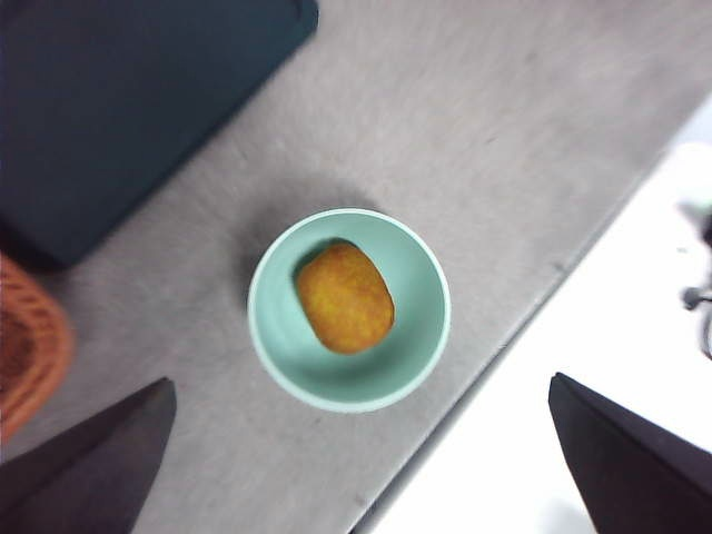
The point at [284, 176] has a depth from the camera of 14.1 inches.
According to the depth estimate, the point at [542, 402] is 14.2 inches from the camera.
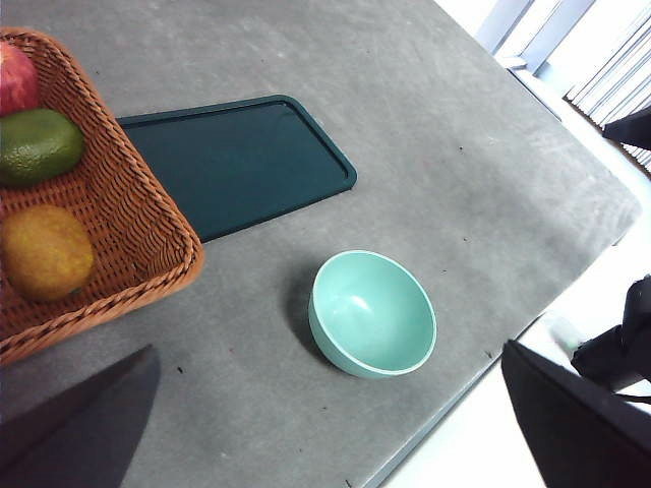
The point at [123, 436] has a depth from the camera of 4.1 inches.
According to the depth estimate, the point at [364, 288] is 17.9 inches from the camera.
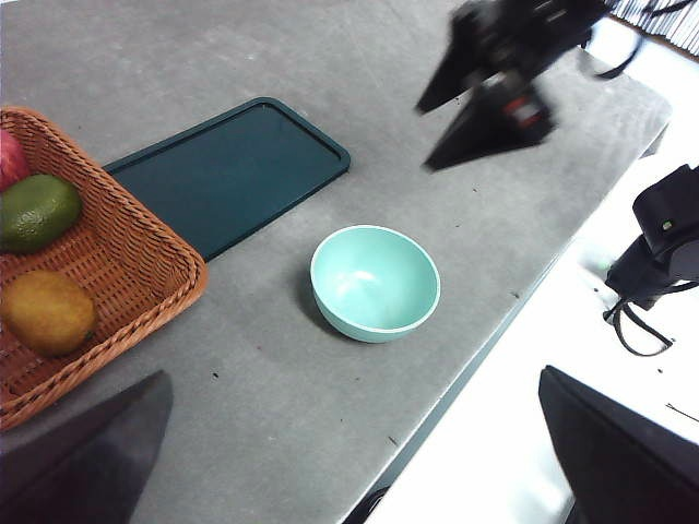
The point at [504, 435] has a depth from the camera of 17.0 inches.
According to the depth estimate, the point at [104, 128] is 22.6 inches from the camera.
